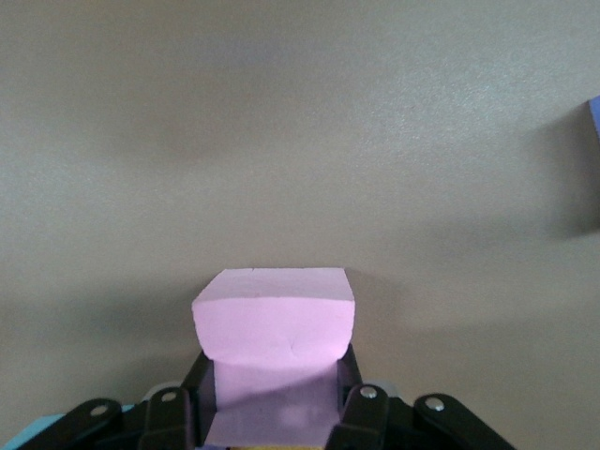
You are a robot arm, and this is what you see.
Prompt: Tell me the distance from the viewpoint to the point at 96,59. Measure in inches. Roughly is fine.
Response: Close to 8 inches.

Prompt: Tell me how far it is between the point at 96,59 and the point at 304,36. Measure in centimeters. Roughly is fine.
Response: Looks like 12 centimeters.

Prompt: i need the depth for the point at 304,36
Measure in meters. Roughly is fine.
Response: The camera is 0.19 meters from the point at 304,36.

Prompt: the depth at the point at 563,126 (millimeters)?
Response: 189 millimeters from the camera.

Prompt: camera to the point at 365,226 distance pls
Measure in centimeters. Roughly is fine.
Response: Around 20 centimeters.

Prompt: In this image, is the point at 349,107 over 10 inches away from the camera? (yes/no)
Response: No.

